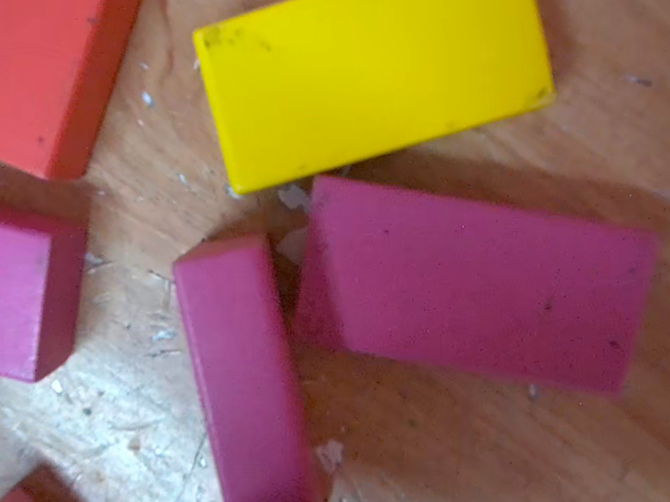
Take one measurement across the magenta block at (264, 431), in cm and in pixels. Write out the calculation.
True size: about 1.6 cm
Opposite edges: (210, 444), (307, 422)
Apparent size = sqrt((307 - 210)^2 + (444 - 422)^2) = 99 px
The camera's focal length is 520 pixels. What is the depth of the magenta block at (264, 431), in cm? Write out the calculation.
Depth = focal length * true size / apparent size = 520 * 1.6 / 99 = 8.4 cm
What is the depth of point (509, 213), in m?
0.090
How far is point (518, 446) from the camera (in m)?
0.110
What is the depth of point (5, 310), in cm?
9.9
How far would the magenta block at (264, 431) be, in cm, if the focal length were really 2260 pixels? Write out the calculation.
Depth = focal length * true size / apparent size = 2260 * 1.6 / 99 = 36.5 cm
